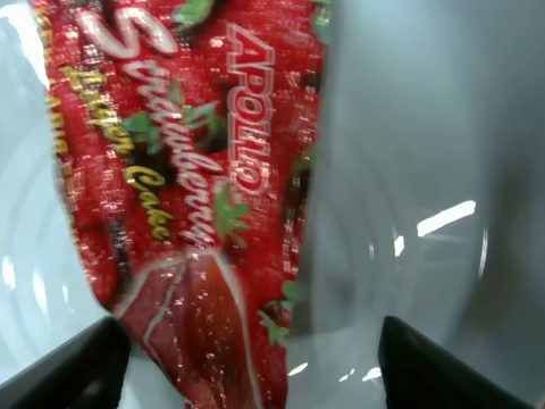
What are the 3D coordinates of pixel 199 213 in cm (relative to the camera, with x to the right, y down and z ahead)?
(-1.5, 0.2, 7.5)

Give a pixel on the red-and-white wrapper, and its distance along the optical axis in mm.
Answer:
[192, 205], 75 mm

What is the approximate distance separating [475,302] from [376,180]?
2.01 inches

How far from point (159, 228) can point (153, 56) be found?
3.4 centimetres

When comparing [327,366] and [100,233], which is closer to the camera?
[100,233]

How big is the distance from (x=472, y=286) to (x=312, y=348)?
5.0cm

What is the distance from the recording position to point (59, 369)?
64 mm

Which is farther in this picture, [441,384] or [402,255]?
[402,255]

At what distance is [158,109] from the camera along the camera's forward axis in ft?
0.227

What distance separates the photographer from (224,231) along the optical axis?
77mm

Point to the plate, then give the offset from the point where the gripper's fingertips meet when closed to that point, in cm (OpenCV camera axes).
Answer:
(458, 170), offset (5.4, -4.3, 0.3)

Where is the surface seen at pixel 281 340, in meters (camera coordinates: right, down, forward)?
(0.002, 0.030, 0.083)

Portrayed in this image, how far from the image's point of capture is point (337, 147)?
0.091 m

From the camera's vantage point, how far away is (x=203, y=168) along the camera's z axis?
0.240ft

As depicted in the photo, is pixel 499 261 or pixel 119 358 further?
pixel 499 261

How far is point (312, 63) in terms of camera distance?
0.075 m

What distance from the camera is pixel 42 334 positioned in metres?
0.093

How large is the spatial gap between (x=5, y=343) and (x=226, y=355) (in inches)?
2.40

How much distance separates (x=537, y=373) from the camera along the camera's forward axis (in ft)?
0.406
